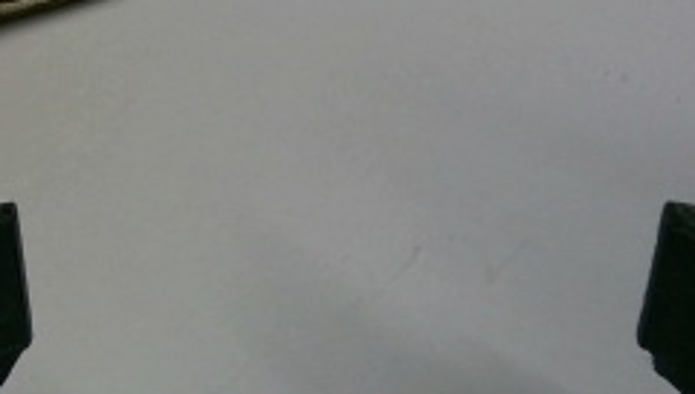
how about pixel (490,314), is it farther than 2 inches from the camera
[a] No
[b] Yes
b

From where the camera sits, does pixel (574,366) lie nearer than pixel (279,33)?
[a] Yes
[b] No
a

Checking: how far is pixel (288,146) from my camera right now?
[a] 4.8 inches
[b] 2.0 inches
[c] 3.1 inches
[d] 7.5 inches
d

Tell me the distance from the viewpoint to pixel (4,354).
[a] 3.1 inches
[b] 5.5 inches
a

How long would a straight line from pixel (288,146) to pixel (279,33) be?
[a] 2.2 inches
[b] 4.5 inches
a

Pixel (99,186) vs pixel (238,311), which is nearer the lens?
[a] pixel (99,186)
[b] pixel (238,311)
b

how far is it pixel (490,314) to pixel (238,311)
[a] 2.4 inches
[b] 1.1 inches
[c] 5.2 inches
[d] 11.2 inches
a

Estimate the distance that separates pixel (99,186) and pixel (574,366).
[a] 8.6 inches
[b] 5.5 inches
b

